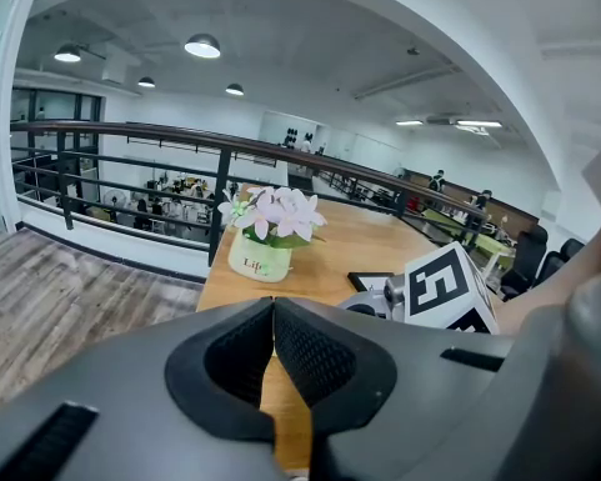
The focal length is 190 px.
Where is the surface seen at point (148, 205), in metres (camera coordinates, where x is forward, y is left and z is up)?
(5.172, 5.241, 1.066)

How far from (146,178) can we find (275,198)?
27.831ft

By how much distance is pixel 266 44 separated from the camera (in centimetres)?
301.3

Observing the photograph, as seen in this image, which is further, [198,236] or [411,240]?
[198,236]

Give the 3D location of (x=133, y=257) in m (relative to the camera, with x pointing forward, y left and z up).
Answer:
(1.068, 1.201, -0.174)

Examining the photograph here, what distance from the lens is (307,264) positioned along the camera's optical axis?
1.538 feet

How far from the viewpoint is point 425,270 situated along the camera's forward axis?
0.166 meters

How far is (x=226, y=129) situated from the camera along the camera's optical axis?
5271 mm

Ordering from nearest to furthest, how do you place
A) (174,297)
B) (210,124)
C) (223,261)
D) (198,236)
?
(223,261)
(174,297)
(198,236)
(210,124)

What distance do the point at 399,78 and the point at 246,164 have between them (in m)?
5.370

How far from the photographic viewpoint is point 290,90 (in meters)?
4.726

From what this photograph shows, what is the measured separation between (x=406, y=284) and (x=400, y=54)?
504.0cm

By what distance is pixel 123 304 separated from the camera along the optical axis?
0.834 meters

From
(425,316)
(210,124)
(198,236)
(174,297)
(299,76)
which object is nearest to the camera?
(425,316)

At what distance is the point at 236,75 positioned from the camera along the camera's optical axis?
162.13 inches

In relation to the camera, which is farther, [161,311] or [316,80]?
[316,80]

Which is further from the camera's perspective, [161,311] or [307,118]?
[307,118]

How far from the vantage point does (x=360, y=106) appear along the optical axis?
17.449 feet

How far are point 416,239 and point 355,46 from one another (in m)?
4.548

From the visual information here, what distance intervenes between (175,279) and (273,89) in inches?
236.59

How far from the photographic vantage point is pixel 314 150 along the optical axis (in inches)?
250.19

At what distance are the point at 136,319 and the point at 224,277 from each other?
0.992 m

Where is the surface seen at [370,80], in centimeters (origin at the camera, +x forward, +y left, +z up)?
(414.7, -217.8, 440.1)
